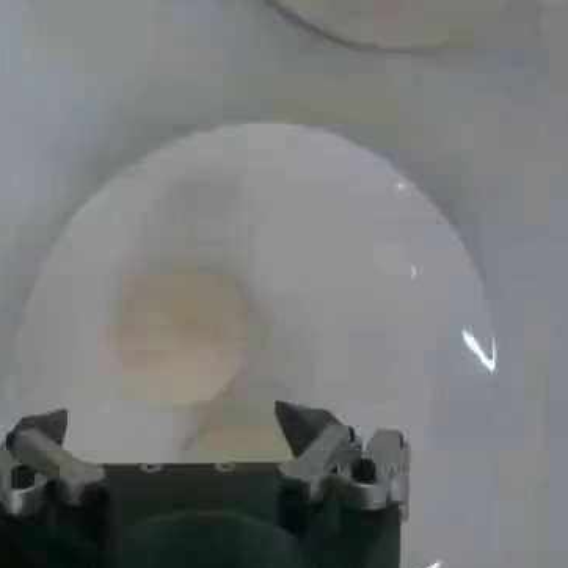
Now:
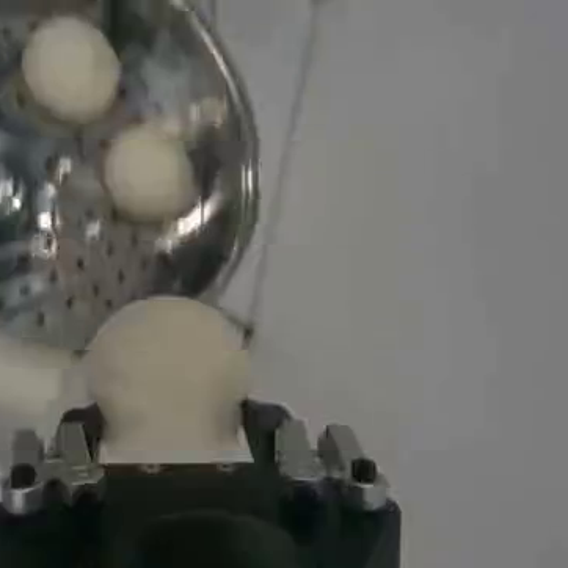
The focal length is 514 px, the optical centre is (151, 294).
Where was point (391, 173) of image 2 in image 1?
out of view
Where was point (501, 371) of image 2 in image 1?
out of view
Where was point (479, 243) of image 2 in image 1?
out of view
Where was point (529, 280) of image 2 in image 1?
out of view
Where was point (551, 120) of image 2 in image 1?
out of view
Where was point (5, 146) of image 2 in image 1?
out of view
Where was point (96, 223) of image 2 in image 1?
out of view
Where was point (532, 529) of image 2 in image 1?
out of view
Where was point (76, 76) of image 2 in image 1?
out of view
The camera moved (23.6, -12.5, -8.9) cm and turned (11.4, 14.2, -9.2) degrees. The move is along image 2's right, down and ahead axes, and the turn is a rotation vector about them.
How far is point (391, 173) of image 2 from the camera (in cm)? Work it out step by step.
Same point in image 1: out of view, so can't triangulate
Depth ≈ 57.1 cm
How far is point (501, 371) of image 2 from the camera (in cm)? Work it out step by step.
Same point in image 1: out of view, so can't triangulate
Depth ≈ 48.5 cm
